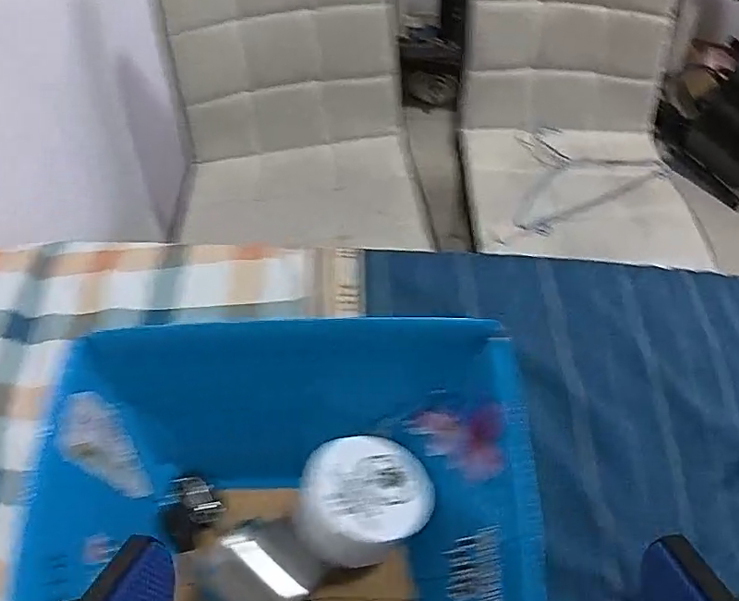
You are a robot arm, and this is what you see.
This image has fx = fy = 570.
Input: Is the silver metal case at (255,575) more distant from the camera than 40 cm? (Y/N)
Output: N.
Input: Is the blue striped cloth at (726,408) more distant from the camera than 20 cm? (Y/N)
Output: Y.
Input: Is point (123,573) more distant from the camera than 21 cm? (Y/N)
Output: N.
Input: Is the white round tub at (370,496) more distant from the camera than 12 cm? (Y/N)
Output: Y.
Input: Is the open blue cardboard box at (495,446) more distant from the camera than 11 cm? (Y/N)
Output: Y.
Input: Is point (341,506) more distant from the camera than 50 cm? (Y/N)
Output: N.
